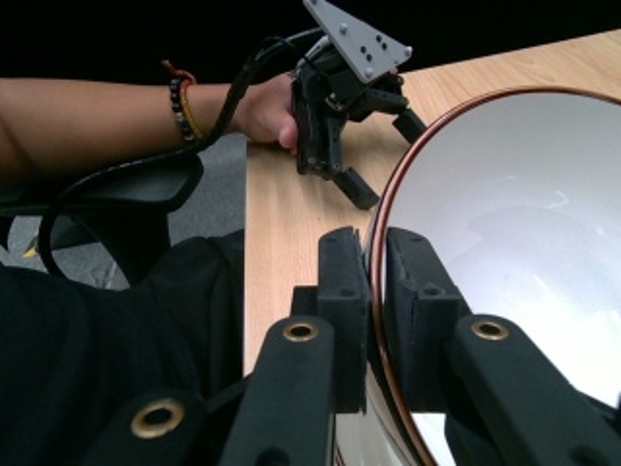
* **straight-line distance the surface at (222, 354) to the surface at (474, 261):** 0.227 meters
* **est. distance the surface at (249, 183) to the surface at (406, 317):** 0.365 meters
* **the surface at (249, 183) z-depth:** 0.427 meters
* **the surface at (222, 354) camera range:** 0.327 meters
* **nearer to lens (the surface at (406, 317) / the surface at (88, 428)):** the surface at (406, 317)
* **nearer to lens (the surface at (474, 261) / the surface at (20, 342)):** the surface at (474, 261)
* **estimated 3D distance, the surface at (88, 428) to the surface at (592, 307):** 0.259 meters
* **the surface at (592, 307) depth from viewpoint:** 0.157 meters
